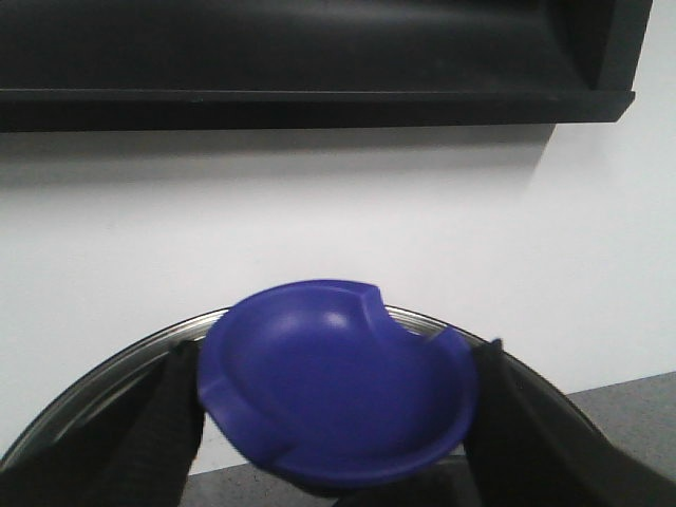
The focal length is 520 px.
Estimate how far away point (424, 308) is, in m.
0.469
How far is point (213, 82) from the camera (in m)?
0.302
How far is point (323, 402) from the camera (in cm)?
11.1
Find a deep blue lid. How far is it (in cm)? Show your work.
Position in the image: (330, 395)
Edges: (199, 384), (475, 384)
Apparent span = 475 - 199 = 276 px
Physical span: about 5.5 cm
Depth = focal length * physical span / apparent span = 520 * 5.5 / 276 = 10.4 cm
